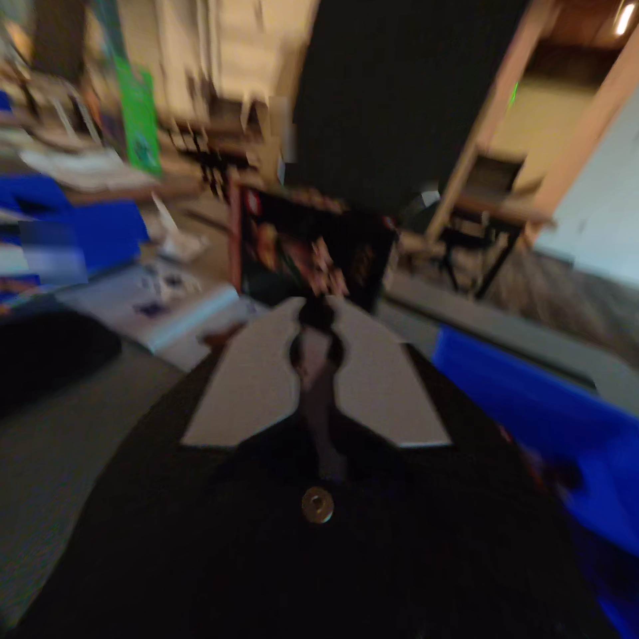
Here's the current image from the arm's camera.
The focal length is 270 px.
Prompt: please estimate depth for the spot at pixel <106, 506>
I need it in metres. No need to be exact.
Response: 0.05 metres from the camera.

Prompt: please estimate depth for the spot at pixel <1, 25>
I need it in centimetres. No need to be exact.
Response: Close to 435 centimetres.

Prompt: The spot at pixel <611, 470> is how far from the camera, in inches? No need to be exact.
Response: It's 11 inches away.

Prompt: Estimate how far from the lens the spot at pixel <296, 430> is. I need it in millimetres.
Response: I'd estimate 300 millimetres.

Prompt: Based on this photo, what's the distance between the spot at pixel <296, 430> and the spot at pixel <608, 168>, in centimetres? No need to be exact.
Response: 496 centimetres or so.

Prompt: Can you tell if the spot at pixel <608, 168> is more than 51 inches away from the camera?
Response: Yes.

